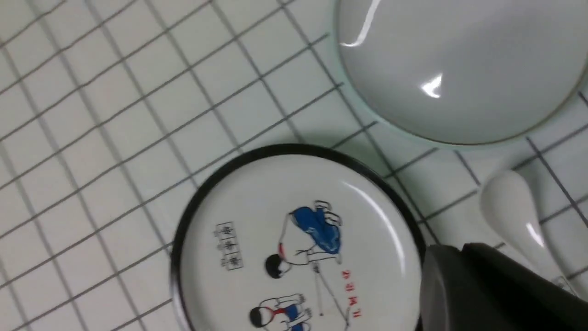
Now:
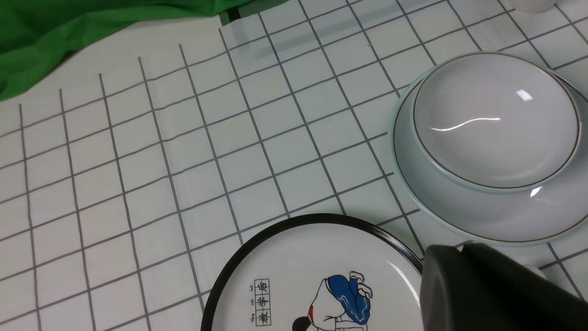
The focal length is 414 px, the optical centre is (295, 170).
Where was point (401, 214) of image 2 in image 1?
[361, 128]
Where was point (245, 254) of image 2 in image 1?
[201, 200]
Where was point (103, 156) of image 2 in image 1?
[20, 115]
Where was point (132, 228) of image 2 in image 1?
[78, 187]
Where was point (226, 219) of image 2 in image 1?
[173, 163]
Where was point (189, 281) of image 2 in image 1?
[150, 234]
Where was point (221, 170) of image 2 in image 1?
[153, 110]
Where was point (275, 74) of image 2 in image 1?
out of view
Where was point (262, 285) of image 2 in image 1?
[226, 229]
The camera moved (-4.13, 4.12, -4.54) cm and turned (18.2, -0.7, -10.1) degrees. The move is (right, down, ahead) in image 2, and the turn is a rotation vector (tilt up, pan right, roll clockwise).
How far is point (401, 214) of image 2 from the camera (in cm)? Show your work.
In image 1: (361, 128)
Lens distortion: small
With the camera's turn undone = (361, 128) rotated by (-18.2, 0.7, 10.1) degrees = (362, 274)
Shift in y = 274 − 214 = 60 px
Pixels from centre = 274 − 170 = 104 px
Depth = (focal length × move down − pixels from centre × move ahead) / shift = (414 × 4.12 − 104 × (-4.54)) / 60 = (1705.68 − (-472.16)) / 60 = 2177.84 / 60 = 36.3 cm
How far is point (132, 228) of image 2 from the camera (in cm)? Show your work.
In image 1: (78, 187)
Lens distortion: small
With the camera's turn undone = (78, 187) rotated by (-18.2, 0.7, 10.1) degrees = (62, 283)
Shift in x = 62 − 132 = -70 px
Pixels from centre = 62 − 295 = -233 px
Depth = (focal length × move right − pixels from centre × move ahead) / shift = (414 × (-4.13) − (-233) × (-4.54)) / (-70) = (-1709.82 − 1057.82) / (-70) = -2767.64 / (-70) = 39.5 cm
